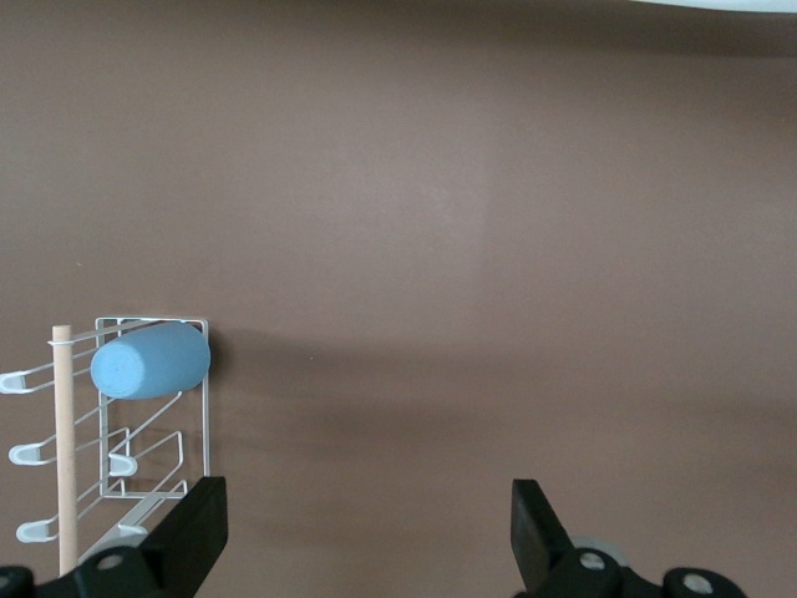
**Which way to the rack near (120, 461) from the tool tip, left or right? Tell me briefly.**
Going by the photo, left.

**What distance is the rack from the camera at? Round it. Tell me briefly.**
45 centimeters.

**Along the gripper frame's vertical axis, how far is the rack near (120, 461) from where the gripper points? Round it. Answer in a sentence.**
Move the gripper 11 centimeters down.

